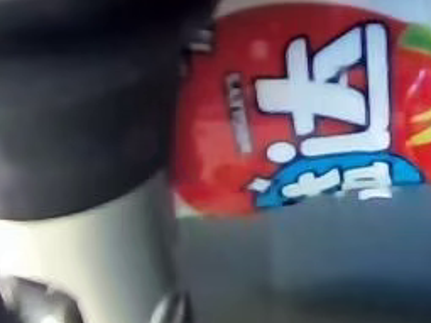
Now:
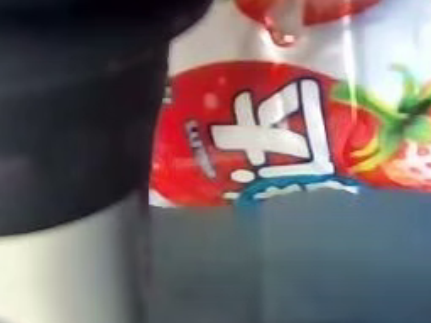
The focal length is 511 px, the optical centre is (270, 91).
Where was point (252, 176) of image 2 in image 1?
moved
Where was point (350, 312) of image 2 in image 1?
[363, 266]
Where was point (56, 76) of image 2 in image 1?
on the gripper
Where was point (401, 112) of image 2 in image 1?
moved
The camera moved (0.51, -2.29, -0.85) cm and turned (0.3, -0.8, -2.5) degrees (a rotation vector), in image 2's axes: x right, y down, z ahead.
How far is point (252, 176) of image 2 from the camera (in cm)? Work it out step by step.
Same point in image 1: it moved, so can't triangulate
Depth ≈ 9.5 cm
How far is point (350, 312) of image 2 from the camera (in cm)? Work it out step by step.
Same point in image 1: (363, 266)
Lens distortion: small
With the camera's turn undone = (363, 266) rotated by (-0.3, 0.8, 2.5) degrees = (363, 274)
Shift in y = 274 - 312 = -38 px
Pixels from centre = 274 - 91 = 183 px
Depth = (focal length · move down - pixels from centre · move ahead) / shift = (511 · (-2.29) - 183 · (-0.85)) / (-38) = (-1170.19 - (-155.55)) / (-38) = -1014.64 / (-38) = 26.7 cm
